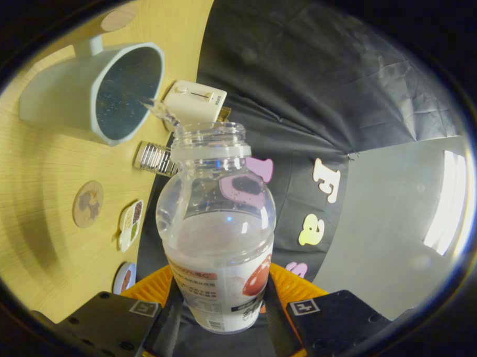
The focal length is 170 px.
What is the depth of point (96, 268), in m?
0.242
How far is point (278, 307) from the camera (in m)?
0.071
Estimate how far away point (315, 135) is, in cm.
103.7
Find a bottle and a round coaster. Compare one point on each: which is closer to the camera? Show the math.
Bottle: at (216, 207), depth ≈ 7.8 cm
Round coaster: at (88, 201), depth ≈ 20.3 cm
Compare the depths: 7.8 < 20.3
Closer to the camera: bottle
